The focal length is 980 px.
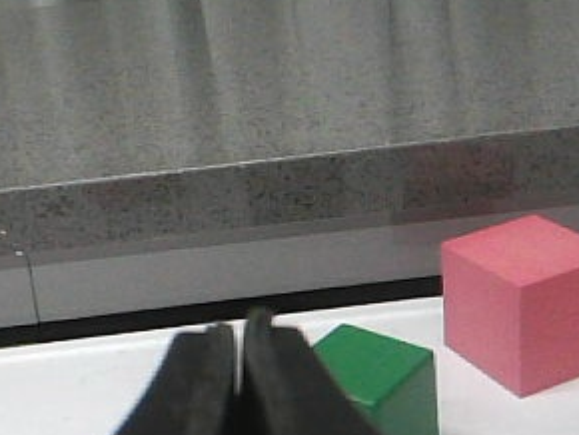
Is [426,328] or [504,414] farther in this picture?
[426,328]

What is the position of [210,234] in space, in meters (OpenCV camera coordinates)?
(-0.045, 0.010, 0.556)

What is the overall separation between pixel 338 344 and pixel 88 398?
148 mm

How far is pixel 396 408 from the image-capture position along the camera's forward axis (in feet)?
1.334

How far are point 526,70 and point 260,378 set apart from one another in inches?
22.72

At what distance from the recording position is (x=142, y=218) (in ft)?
1.758

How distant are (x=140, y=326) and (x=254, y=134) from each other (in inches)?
5.19

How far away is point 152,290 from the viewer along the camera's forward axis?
22.38 inches

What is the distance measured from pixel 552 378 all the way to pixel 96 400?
0.225 metres

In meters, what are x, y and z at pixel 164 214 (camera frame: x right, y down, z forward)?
(-0.069, -0.002, 0.536)

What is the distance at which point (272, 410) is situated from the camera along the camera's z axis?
0.098 m

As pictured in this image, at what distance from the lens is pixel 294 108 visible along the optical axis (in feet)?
2.038

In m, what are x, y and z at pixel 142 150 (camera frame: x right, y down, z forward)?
(-0.086, -0.039, 0.565)

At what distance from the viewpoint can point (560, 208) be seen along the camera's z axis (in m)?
0.559

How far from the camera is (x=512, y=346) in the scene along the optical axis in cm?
47.1

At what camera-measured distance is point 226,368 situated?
0.113 metres

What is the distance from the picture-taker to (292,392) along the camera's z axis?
0.102 metres

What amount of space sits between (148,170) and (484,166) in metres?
0.184

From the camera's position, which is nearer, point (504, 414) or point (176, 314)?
point (504, 414)

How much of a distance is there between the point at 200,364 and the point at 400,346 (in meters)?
0.329
